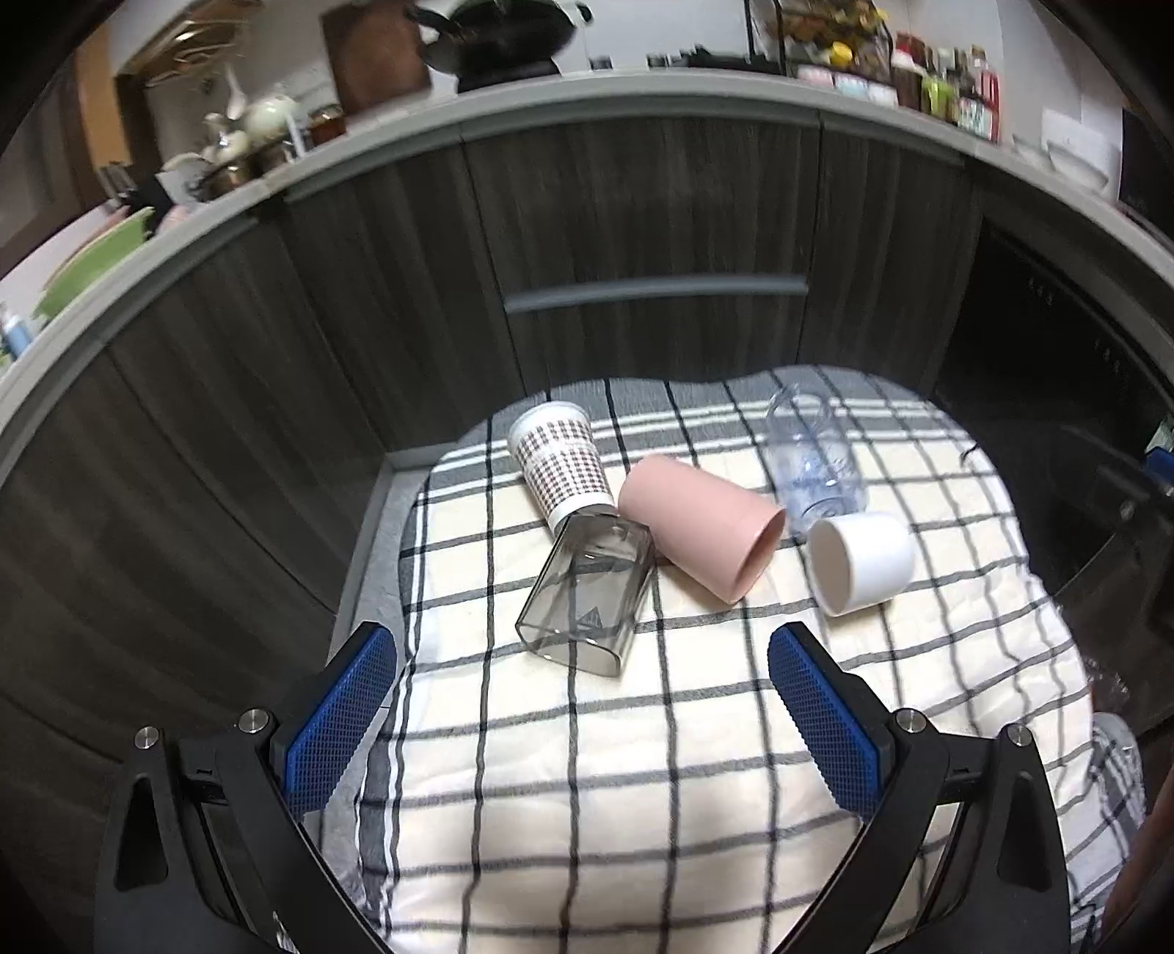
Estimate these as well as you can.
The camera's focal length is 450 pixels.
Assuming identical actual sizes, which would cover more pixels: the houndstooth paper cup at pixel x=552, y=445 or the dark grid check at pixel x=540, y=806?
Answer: The dark grid check.
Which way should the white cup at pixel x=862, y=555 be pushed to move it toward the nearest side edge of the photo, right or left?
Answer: Right.
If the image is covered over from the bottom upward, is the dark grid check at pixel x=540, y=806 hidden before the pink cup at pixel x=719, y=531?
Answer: Yes.
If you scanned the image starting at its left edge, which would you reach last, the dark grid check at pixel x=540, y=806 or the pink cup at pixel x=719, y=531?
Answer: The pink cup.
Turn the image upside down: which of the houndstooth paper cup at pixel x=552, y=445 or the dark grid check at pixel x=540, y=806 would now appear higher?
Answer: The dark grid check.
